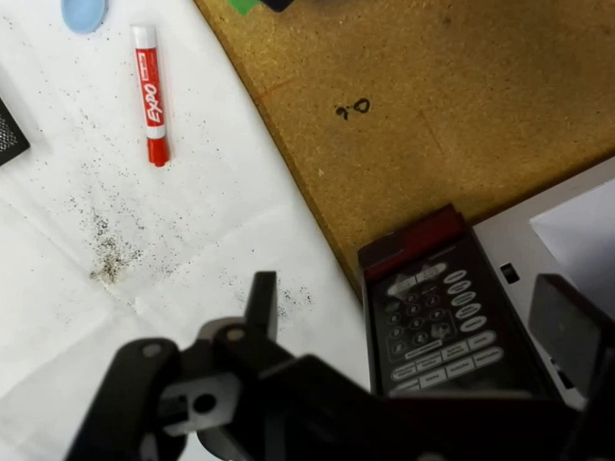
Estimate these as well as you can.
- nearer of the point at (459, 291) and the point at (378, 90): the point at (459, 291)
- depth at the point at (456, 97): 0.40 m
- closer: the point at (102, 419) or the point at (181, 180): the point at (102, 419)
- true distance the point at (459, 291) to the point at (102, 419): 0.29 m
- distant one of the point at (282, 340), the point at (403, 381): the point at (282, 340)
- dist the point at (282, 340) to the point at (456, 97): 0.32 m
